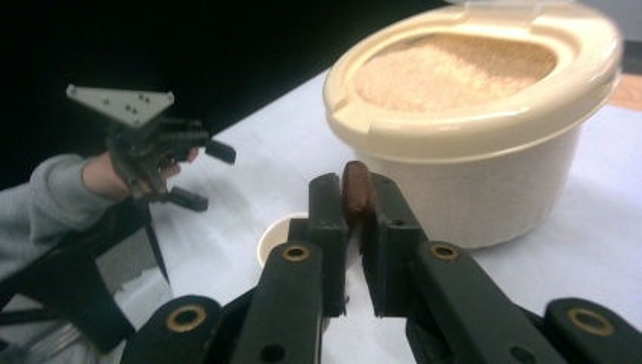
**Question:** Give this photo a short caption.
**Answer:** Gripper at work over a white table

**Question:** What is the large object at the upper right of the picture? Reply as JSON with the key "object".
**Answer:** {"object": "tub with a cream-coloured rim, filled with tan grains"}

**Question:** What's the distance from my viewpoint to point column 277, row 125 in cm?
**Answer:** Point column 277, row 125 has a depth from the camera of 56.0 cm.

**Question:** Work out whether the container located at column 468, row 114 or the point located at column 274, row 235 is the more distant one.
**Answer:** Depth comparison of the container located at column 468, row 114 and the point located at column 274, row 235: the farther is the point located at column 274, row 235.

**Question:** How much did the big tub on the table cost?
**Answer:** The photo doesn't show what the tub cost, so I can't tell.

